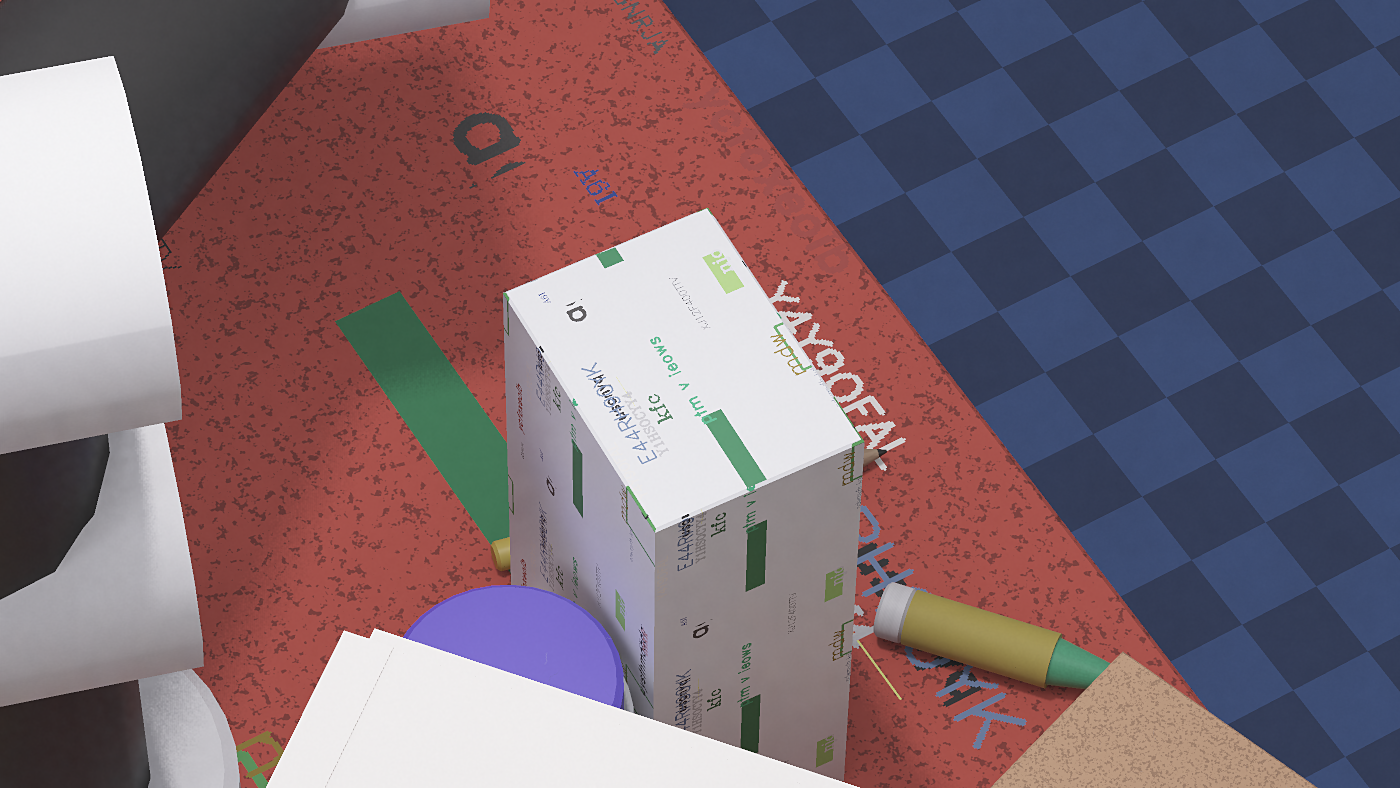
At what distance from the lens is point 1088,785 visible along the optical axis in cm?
157.9

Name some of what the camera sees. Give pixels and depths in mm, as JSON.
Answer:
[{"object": "marker", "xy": [983, 639], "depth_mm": 1635}]

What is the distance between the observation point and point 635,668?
1539 millimetres

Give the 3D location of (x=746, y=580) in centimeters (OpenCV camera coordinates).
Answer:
(1.2, 5.0, 151.0)

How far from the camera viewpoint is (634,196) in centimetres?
174.6

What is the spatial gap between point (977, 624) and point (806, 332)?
12.6 centimetres

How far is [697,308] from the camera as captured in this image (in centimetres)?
151.0

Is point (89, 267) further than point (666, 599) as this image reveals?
No

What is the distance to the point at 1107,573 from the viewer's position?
2482mm

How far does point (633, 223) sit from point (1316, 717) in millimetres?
780

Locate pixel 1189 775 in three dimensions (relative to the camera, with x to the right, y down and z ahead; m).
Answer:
(0.136, 0.106, 1.581)

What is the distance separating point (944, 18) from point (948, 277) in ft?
0.50

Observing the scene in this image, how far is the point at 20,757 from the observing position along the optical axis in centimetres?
150.7

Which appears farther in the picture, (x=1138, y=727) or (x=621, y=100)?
(x=621, y=100)

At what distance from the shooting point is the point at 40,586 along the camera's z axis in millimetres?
1441

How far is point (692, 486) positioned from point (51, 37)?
0.682 ft

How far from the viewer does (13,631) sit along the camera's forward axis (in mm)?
1445

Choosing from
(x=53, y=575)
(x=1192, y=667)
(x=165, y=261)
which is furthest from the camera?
(x=1192, y=667)
